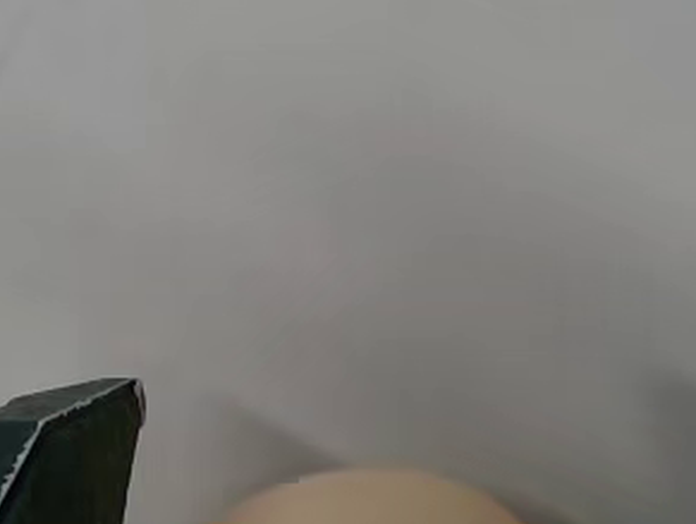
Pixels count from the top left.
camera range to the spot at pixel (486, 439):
11.9 cm
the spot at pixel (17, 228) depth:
13.9 cm
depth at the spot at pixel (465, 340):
12.7 cm
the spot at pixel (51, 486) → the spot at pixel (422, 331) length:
6.6 cm
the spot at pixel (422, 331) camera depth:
12.8 cm
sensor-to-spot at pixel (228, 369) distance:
12.7 cm
